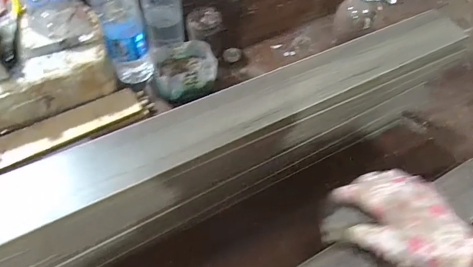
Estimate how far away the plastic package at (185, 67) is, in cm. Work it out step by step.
Endpoints: (155, 71), (217, 71)
Actual span: about 10.9 cm
Span in the image = 217 - 155 = 62 px
Focal length: about 330 px
Depth = focal length * actual span / span in the image = 330 * 10.9 / 62 = 58.0 cm
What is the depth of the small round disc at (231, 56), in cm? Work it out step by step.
Endpoints: (222, 55), (241, 55)
Actual span: about 3.8 cm
Span in the image = 241 - 222 = 19 px
Depth = focal length * actual span / span in the image = 330 * 3.8 / 19 = 66.0 cm
